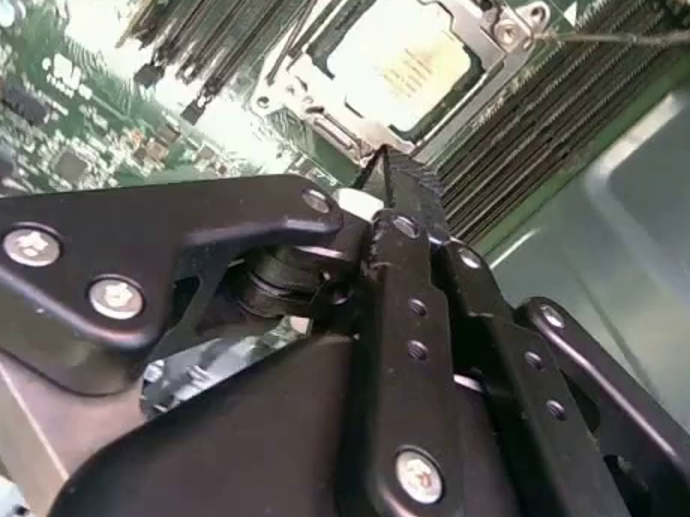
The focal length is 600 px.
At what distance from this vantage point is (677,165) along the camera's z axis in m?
0.215

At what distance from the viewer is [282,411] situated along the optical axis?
75mm

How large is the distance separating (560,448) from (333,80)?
0.175 meters

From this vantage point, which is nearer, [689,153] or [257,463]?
[257,463]

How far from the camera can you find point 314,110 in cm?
23.1

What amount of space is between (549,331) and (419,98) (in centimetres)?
13.3

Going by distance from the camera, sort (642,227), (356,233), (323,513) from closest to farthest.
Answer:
1. (323,513)
2. (356,233)
3. (642,227)

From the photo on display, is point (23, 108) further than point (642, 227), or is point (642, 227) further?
point (23, 108)

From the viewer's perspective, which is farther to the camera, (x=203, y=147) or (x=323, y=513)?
(x=203, y=147)

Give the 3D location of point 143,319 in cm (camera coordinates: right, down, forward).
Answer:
(-2.4, 0.7, 7.3)

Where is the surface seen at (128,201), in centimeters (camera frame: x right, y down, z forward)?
(-3.3, -0.9, 9.0)

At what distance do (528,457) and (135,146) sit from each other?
0.695 ft

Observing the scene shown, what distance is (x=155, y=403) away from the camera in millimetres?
311

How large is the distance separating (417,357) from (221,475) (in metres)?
0.034

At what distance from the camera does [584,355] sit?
0.115 metres

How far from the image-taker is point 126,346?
0.070 m

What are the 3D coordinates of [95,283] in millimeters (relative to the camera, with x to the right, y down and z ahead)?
(-30, 3, 73)

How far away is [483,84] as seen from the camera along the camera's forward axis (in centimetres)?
22.8

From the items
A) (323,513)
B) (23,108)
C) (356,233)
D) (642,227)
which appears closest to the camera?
(323,513)

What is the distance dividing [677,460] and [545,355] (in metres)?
0.026

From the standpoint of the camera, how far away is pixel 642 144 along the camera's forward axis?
0.778 ft

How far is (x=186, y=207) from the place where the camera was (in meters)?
0.095

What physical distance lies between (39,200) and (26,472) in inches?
1.35
